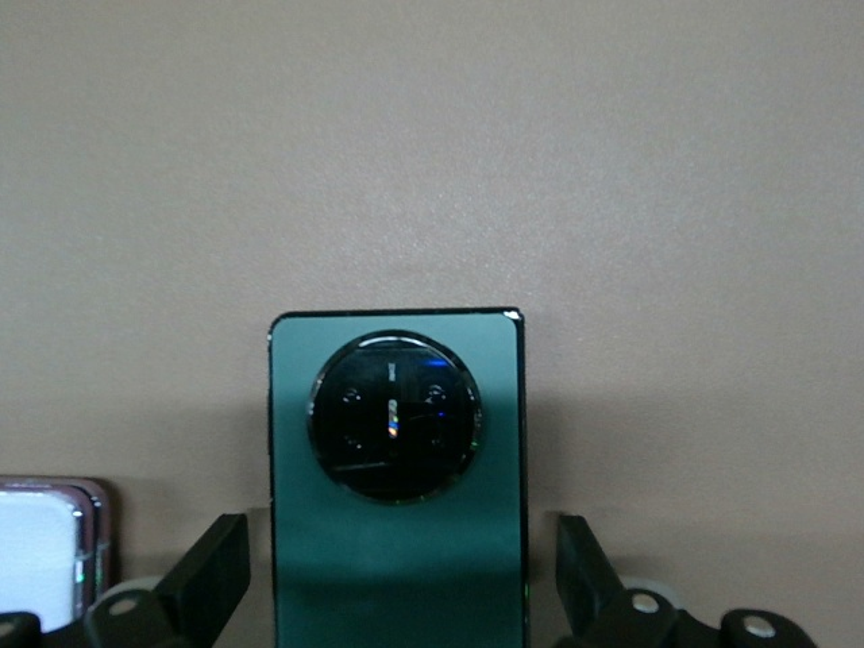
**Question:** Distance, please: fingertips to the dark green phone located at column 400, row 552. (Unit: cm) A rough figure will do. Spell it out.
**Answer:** Three centimetres.

